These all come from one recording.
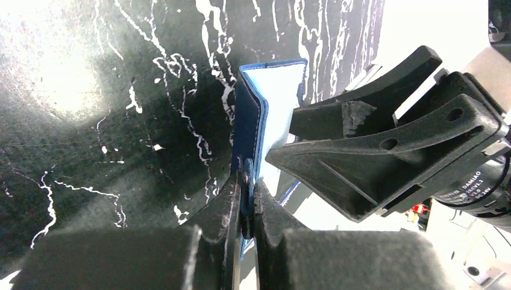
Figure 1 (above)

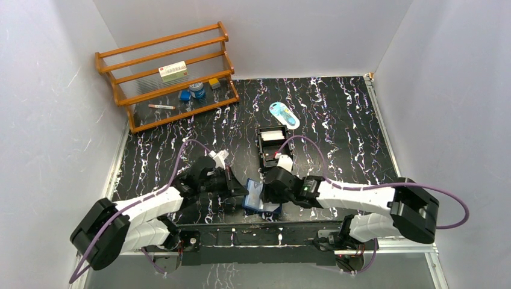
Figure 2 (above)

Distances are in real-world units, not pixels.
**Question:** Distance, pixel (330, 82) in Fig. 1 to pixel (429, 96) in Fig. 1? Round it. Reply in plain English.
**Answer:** Measured point to point, pixel (330, 82) in Fig. 1 and pixel (429, 96) in Fig. 1 are 9 inches apart.

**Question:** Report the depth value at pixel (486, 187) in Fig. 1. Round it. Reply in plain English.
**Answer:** The photo places pixel (486, 187) in Fig. 1 at a depth of 6 inches.

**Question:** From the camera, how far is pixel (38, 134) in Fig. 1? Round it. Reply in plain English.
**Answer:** Pixel (38, 134) in Fig. 1 appears at a camera distance of 5 inches.

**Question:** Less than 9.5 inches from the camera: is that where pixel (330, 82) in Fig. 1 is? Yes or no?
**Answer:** no

